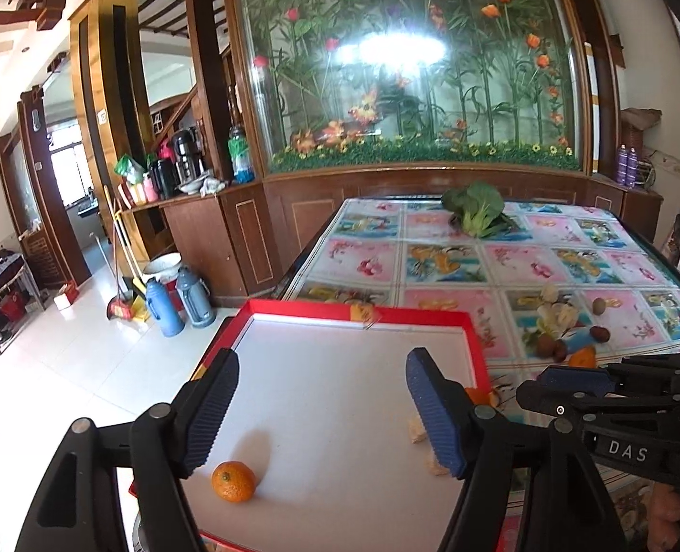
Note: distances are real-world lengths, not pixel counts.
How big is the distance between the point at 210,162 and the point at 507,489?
172.9cm

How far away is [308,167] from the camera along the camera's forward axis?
138.8 cm

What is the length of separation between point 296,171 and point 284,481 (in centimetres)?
138.8

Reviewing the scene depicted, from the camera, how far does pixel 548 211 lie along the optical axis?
56.9 cm

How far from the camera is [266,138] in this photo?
53.55 inches

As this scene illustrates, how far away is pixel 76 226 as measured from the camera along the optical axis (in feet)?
8.432

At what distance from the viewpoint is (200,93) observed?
1.190 m

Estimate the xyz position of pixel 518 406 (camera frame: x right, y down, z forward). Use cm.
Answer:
(16.5, 11.8, 21.3)

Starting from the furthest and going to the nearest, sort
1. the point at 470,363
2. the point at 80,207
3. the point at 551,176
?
the point at 80,207 > the point at 551,176 > the point at 470,363

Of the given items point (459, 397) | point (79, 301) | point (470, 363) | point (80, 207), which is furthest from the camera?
point (80, 207)

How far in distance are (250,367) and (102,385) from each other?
5.164ft

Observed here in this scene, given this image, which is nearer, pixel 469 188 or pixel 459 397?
pixel 459 397

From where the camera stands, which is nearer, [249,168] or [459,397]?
[459,397]

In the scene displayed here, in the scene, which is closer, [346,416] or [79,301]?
[346,416]

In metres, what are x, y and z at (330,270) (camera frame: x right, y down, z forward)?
(-0.015, -0.008, 0.450)

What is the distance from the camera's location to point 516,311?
323 mm

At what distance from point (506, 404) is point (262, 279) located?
1.537 metres

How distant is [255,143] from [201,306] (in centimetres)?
93.1

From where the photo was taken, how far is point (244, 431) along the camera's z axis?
21.4cm

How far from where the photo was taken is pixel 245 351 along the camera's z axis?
0.980ft

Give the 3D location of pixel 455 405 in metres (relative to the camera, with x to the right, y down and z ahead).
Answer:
(0.035, 0.038, 0.077)

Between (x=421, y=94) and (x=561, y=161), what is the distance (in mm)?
805

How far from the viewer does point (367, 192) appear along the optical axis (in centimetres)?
134.8
